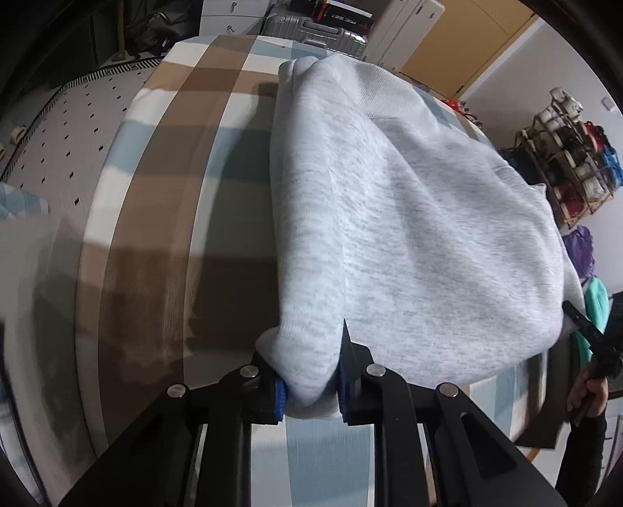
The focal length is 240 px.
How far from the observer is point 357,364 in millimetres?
86

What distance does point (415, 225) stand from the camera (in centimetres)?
17.8

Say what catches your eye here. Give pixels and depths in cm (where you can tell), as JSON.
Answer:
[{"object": "large light-grey sweatshirt", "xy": [408, 233], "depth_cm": 17.6}, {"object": "silver suitcase", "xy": [312, 30]}, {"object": "dotted mat", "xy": [59, 128]}]

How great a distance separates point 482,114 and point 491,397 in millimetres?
2243

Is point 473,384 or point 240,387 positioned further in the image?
point 473,384

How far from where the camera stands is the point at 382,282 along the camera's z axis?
0.520 ft

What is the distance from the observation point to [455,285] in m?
0.170

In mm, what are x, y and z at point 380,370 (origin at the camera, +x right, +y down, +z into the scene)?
(25, 38, 80)

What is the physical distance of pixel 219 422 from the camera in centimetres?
5.6

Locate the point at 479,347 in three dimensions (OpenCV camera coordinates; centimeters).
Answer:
(14.7, 7.0, 16.4)

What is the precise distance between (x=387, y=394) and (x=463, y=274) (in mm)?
151

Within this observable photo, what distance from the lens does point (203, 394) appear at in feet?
0.227

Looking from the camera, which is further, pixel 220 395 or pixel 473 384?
pixel 473 384

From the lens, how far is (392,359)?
14.6 centimetres

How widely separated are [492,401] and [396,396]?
21.8cm

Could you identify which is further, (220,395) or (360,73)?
(360,73)

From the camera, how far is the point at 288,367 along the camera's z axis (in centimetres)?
8.5

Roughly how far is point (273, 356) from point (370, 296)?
8.6 centimetres
